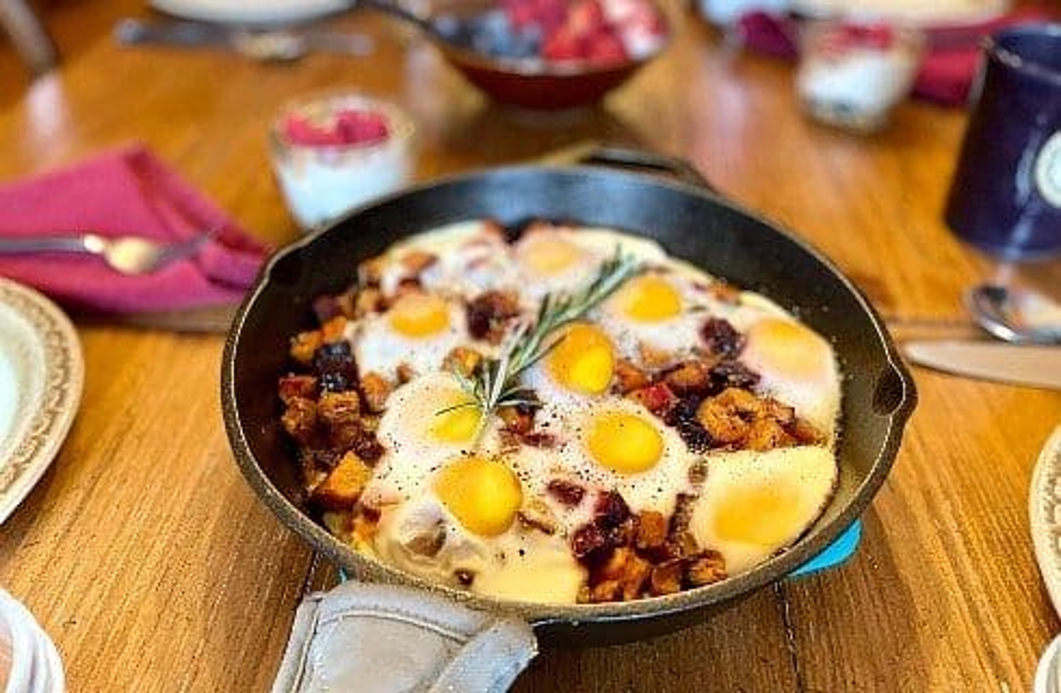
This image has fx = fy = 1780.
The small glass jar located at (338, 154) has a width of 79 mm.
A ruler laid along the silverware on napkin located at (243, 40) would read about 175 mm.
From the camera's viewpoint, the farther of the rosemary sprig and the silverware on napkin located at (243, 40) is the silverware on napkin.
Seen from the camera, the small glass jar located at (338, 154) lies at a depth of 961 mm.
